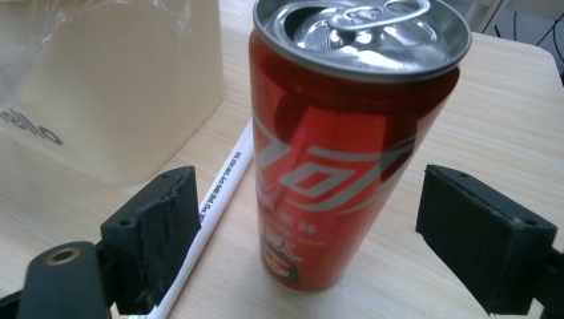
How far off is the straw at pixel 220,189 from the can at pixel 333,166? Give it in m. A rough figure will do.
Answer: Around 0.13 metres.
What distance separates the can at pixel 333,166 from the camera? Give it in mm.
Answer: Roughly 81 millimetres from the viewpoint.
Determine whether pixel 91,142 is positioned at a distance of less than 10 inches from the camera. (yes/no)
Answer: yes
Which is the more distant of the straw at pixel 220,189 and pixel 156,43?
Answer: The straw at pixel 220,189 is the more distant one.
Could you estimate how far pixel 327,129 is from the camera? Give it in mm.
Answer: Its depth is about 72 millimetres.
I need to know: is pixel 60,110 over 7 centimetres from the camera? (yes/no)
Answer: yes
